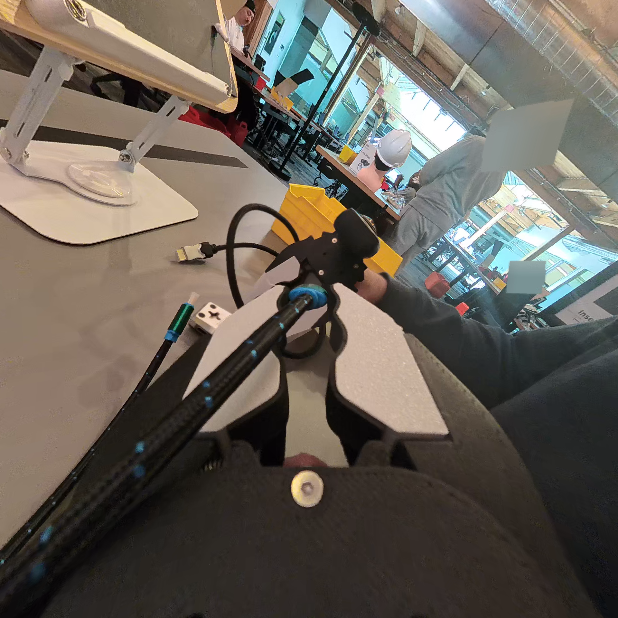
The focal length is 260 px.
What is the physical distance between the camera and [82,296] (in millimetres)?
230

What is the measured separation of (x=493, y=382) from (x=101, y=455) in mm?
462

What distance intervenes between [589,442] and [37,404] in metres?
0.423

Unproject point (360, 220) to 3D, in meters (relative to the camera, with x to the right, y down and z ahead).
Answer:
(0.045, -0.078, 0.227)

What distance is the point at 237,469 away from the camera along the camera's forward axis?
52mm

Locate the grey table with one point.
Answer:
(100, 351)

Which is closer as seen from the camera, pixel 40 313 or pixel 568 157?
pixel 40 313

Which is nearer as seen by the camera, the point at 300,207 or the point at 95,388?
the point at 95,388

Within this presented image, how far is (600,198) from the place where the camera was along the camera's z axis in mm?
4464

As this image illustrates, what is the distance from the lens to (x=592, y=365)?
26.6cm

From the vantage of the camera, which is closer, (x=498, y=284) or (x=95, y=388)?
(x=95, y=388)

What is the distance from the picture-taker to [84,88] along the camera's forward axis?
203.1 centimetres

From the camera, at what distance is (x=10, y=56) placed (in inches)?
67.40

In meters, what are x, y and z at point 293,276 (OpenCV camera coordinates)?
(-0.019, -0.039, 0.310)

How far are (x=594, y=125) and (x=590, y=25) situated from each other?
3.240 ft

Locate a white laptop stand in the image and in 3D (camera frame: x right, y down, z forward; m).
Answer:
(83, 200), at (-0.262, -0.126, 0.302)

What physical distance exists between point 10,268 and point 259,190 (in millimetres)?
572

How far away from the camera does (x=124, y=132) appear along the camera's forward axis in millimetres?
474

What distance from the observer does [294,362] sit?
334 mm

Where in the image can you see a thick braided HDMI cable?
(187, 411)
